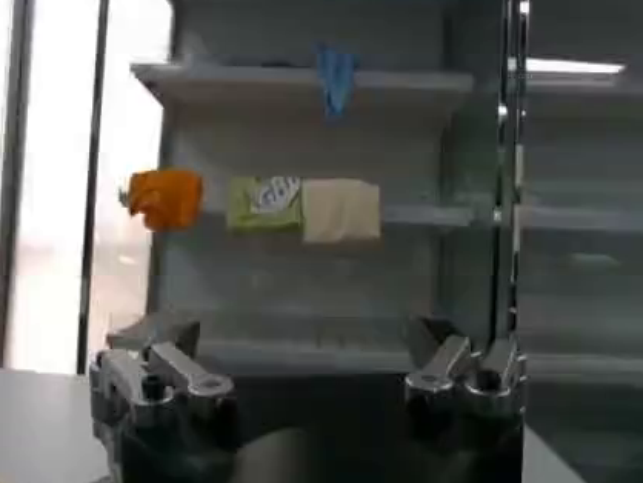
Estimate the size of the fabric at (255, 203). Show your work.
True span: about 17.7 cm
Edges: (228, 203), (299, 203)
Span in pixels = 299 - 228 = 71 px
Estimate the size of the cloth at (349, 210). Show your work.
True span: about 18.5 cm
Edges: (303, 210), (379, 210)
Span in pixels = 379 - 303 = 76 px
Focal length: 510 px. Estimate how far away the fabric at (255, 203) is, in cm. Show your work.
Distance from the camera = focal length * true span / span in pixels = 510 * 17.7 / 71 = 127.1 cm
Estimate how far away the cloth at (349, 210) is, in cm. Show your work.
Distance from the camera = focal length * true span / span in pixels = 510 * 18.5 / 76 = 124.1 cm
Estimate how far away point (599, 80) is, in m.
1.176
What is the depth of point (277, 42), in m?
1.693
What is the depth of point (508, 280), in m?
1.125
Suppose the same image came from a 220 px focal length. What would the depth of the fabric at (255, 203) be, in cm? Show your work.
Distance from the camera = focal length * true span / span in pixels = 220 * 17.7 / 71 = 54.8 cm
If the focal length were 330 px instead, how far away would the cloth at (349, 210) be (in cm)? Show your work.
Distance from the camera = focal length * true span / span in pixels = 330 * 18.5 / 76 = 80.3 cm
